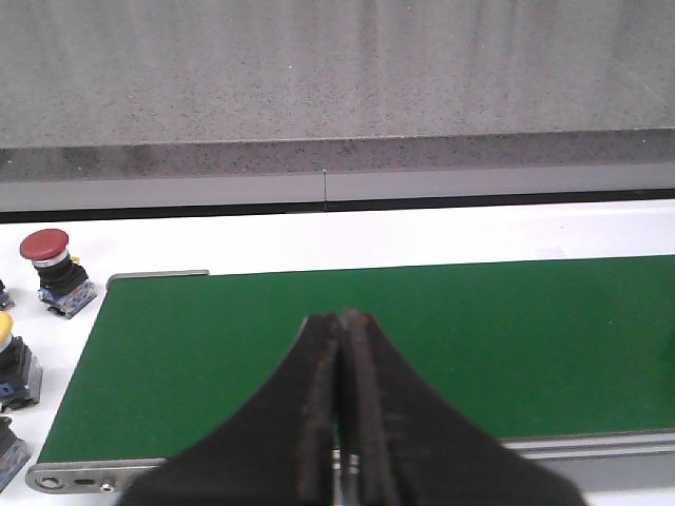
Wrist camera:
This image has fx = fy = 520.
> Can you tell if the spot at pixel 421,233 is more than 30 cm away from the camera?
Yes
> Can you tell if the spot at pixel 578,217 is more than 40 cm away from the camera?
Yes
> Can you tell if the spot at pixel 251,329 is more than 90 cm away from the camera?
No
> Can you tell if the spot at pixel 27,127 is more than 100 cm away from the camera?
No
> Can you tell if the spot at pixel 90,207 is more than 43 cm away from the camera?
Yes
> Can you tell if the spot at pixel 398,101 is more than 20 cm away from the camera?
Yes
